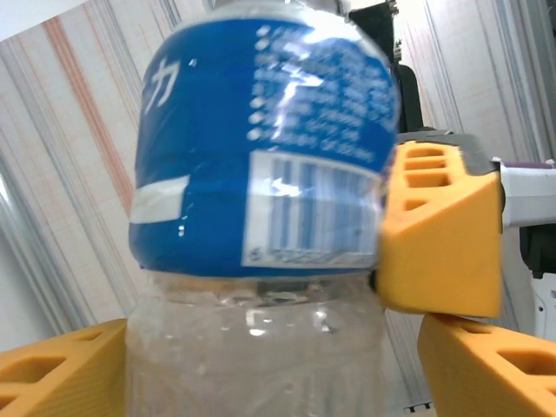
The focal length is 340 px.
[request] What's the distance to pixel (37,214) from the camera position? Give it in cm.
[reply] Close to 71.7 centimetres.
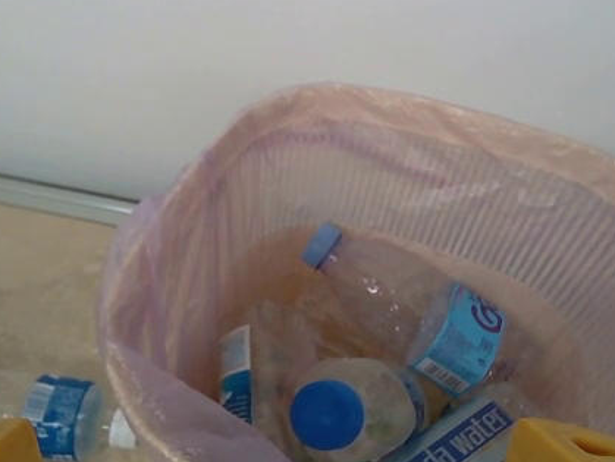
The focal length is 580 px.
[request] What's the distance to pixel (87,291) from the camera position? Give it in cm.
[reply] Close to 58.2 centimetres.
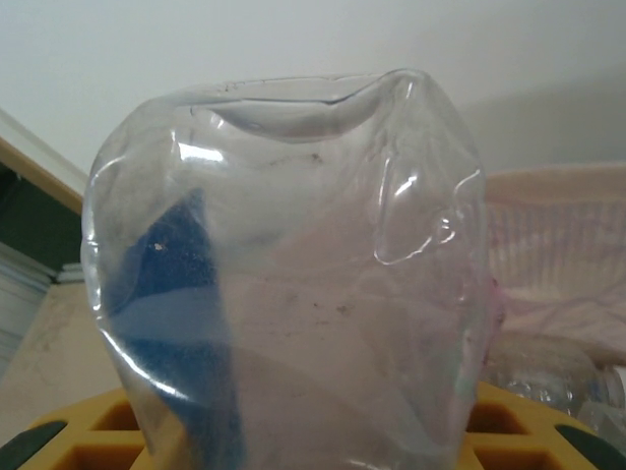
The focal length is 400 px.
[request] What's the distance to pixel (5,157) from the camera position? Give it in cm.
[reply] Close to 64.1 centimetres.
